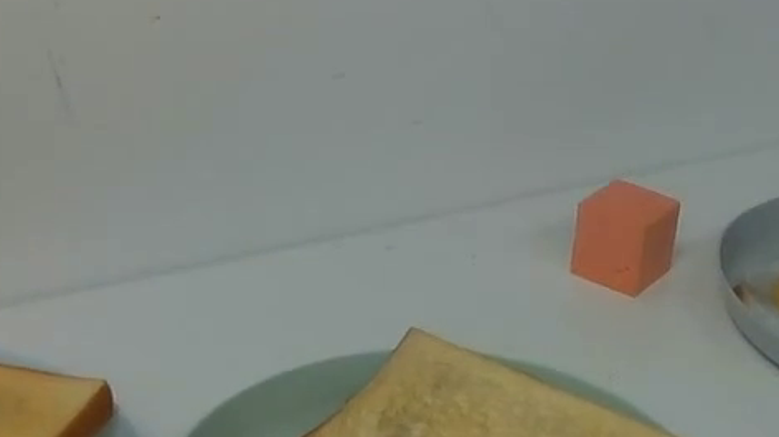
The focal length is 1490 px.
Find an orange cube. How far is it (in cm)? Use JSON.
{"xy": [626, 215], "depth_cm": 65.7}
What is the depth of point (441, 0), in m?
0.652
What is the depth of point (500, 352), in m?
0.620
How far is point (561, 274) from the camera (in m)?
0.682
